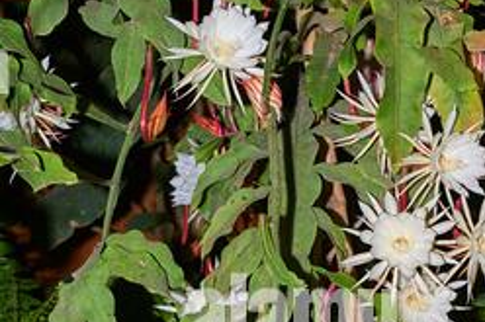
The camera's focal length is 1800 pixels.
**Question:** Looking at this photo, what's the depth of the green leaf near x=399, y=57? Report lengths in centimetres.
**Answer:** 269.1 cm.

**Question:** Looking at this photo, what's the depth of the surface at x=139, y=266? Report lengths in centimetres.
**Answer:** 277.2 cm.

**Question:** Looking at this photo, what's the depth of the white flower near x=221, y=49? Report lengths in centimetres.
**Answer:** 285.4 cm.

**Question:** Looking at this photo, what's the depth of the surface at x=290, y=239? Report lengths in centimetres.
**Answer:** 284.2 cm.

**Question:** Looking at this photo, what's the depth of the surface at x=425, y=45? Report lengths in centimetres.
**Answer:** 277.2 cm.

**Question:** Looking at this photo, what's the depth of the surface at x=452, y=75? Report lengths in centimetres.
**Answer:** 271.1 cm.

